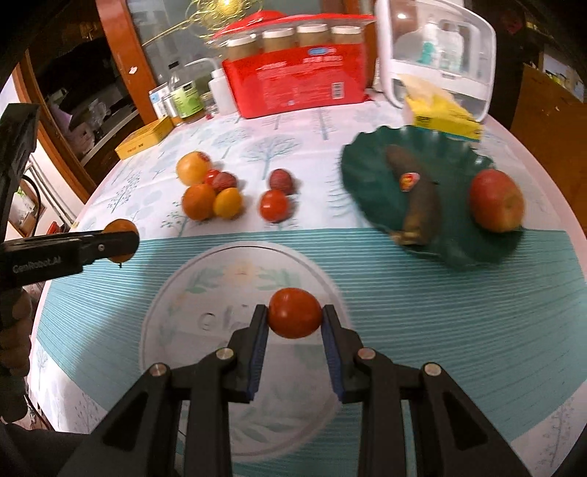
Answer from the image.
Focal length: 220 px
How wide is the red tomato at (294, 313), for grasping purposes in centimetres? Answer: Approximately 2.8 centimetres.
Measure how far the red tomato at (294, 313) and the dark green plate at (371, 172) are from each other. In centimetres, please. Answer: It's about 20.5 centimetres.
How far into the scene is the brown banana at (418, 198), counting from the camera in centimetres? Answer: Roughly 17.8 centimetres.
